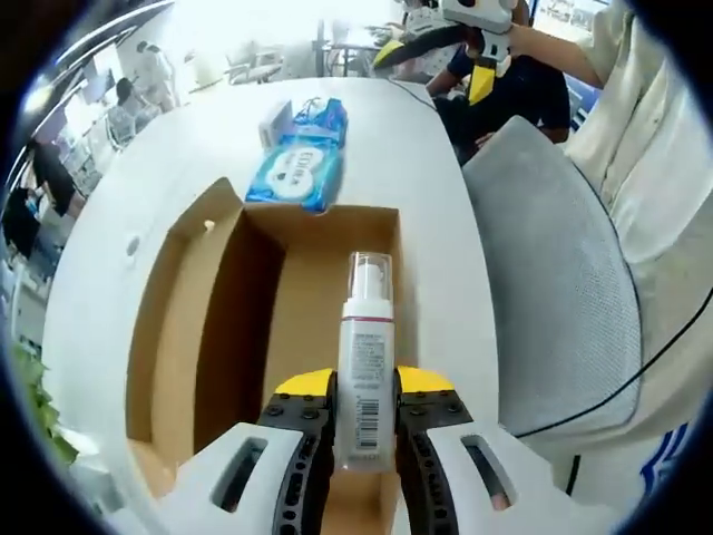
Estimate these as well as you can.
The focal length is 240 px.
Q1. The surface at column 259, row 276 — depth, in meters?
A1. Around 0.24 m.

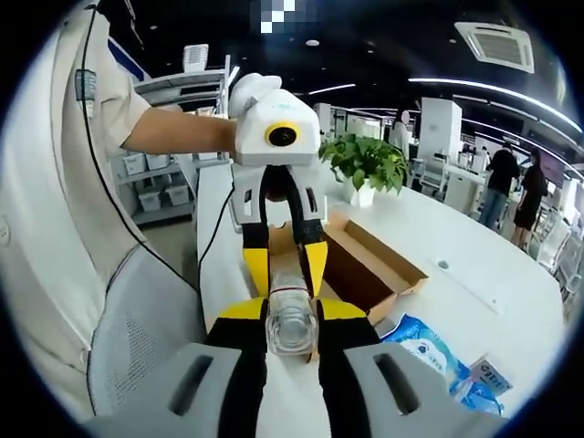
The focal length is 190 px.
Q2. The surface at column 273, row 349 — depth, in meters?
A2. Around 0.08 m.

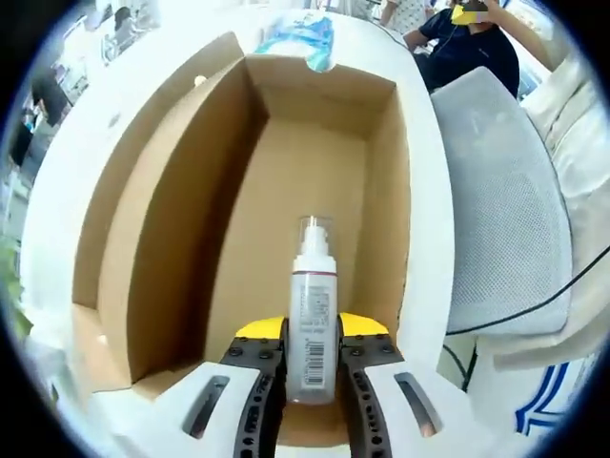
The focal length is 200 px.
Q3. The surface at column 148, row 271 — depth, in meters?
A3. Around 0.09 m.

